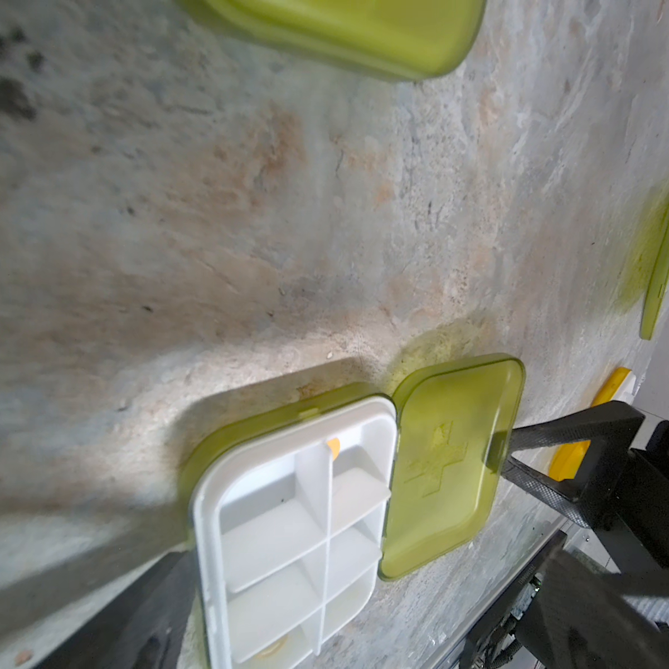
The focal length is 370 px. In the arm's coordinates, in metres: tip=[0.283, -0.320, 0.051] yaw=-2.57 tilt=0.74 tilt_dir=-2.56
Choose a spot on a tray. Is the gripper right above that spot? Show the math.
Tray: at (287, 520)
Spot straight below the gripper: (318, 509)
Error right in the picture ≈ -0.006 m
Error up in the picture ≈ -0.004 m
Picture right, in the arm's axes = (cos(yaw), sin(yaw)) = (cos(-2.57), sin(-2.57)) = (-0.841, -0.541)
Picture up, in the arm's axes = (-sin(yaw), cos(yaw)) = (0.541, -0.841)
Move = error right · picture right + error up · picture up = -0.006 · (-0.841, -0.541) + (-0.004) · (0.541, -0.841) = (0.003, 0.007) m
New position = tip + move = (0.283, -0.320) + (0.003, 0.007) = (0.286, -0.313) m
Distance to move = √(0.003² + 0.007²) = 0.008 m
Lined up (within 0.02 m)? 0.008 < 0.02, so yes
